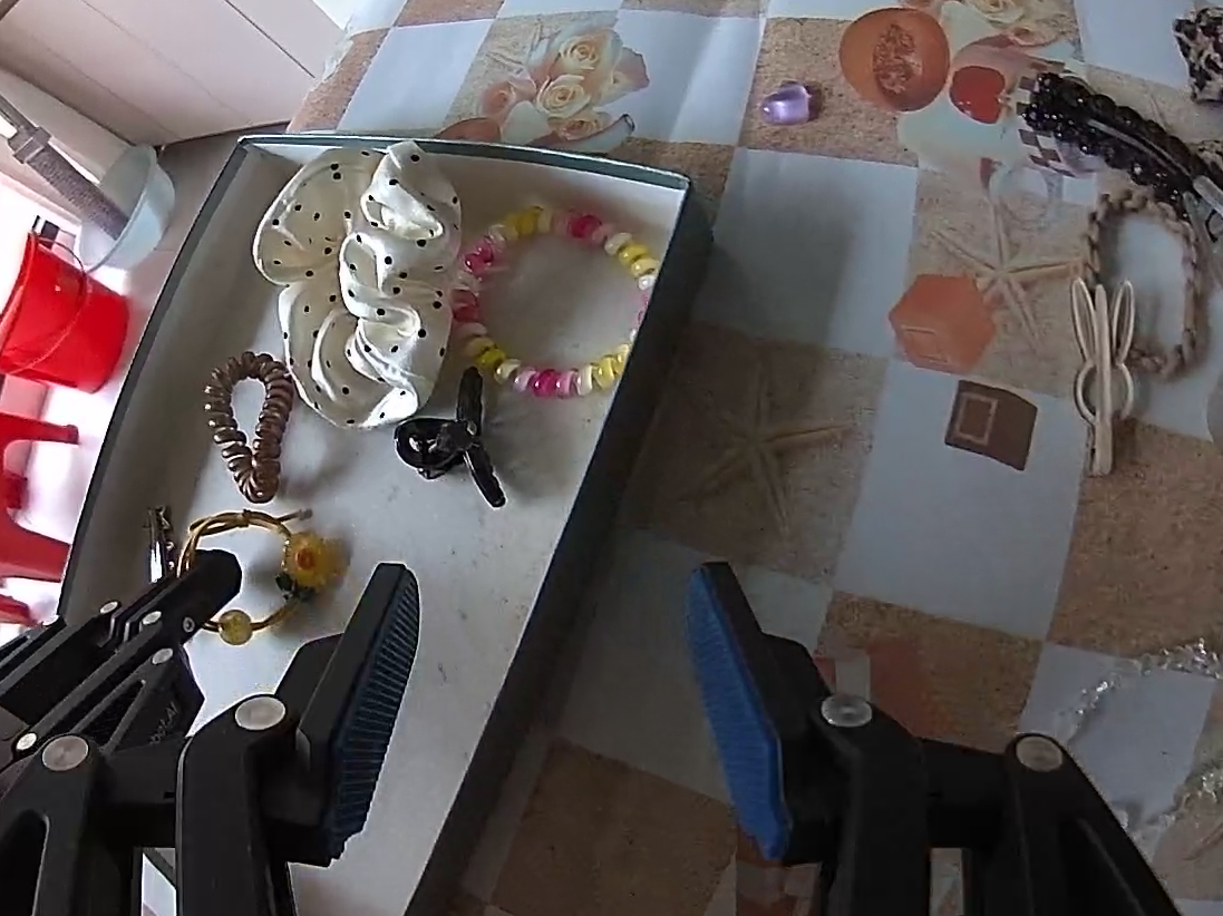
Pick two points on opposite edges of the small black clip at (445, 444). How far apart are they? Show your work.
Physical size ≈ 2.5 cm
Endpoints: (398, 454), (480, 438)
Size in pixels = √((480 - 398)² + (454 - 438)²) = 84 px
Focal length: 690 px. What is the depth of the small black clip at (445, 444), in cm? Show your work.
Depth = focal length · physical size / size in pixels = 690 · 2.5 / 84 = 20.5 cm
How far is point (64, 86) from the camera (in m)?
1.119
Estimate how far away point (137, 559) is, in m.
0.274
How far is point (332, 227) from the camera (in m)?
0.220
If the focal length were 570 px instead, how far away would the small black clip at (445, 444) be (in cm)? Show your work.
Depth = focal length · physical size / size in pixels = 570 · 2.5 / 84 = 17.0 cm
